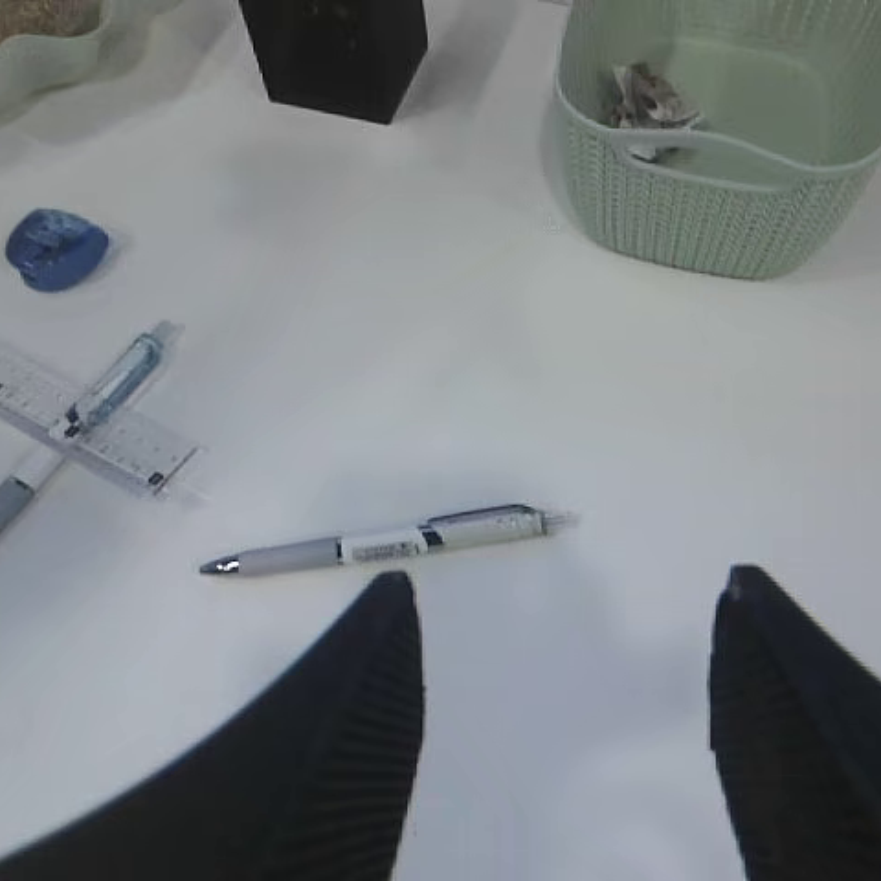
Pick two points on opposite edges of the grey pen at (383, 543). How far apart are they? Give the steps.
Actual size ≈ 14.7 cm
Edges: (203, 574), (563, 514)
Apparent size = √((563 − 203)² + (574 − 514)²) = 365 px
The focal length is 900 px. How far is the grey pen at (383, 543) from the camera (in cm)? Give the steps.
Distance from the camera = focal length × actual size ÷ apparent size = 900 × 14.7 ÷ 365 = 36.2 cm
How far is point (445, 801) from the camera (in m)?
0.327
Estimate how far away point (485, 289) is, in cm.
44.8
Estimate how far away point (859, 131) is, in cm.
44.7
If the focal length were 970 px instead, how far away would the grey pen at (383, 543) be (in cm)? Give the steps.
Distance from the camera = focal length × actual size ÷ apparent size = 970 × 14.7 ÷ 365 = 39.1 cm
